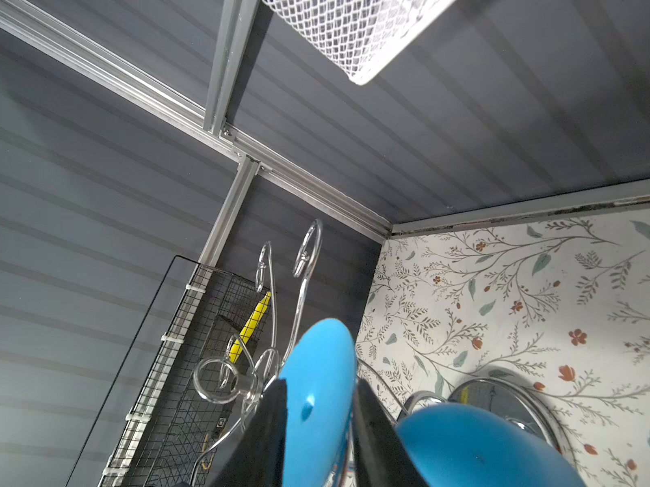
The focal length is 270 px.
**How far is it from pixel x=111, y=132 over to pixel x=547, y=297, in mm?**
722 millimetres

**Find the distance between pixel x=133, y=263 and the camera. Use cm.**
48.4 centimetres

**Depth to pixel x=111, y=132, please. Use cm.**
47.8 centimetres

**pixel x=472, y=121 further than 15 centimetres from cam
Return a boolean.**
true

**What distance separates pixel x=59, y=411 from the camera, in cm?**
43.0 centimetres

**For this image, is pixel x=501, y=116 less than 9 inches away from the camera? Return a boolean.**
false

